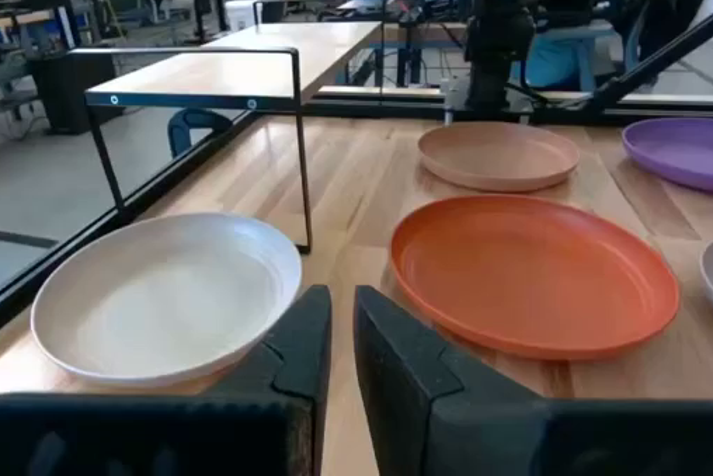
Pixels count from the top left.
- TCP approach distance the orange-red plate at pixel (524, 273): 24 centimeters
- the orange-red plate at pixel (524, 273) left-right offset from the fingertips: Right by 17 centimeters
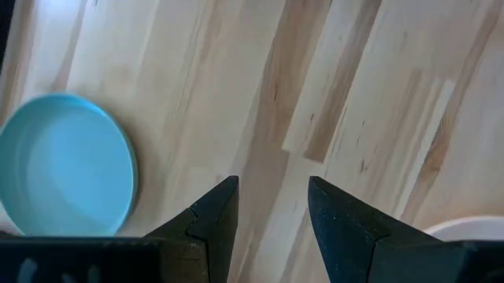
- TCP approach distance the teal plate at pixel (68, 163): 18 centimeters
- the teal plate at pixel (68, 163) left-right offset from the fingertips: Left by 24 centimeters
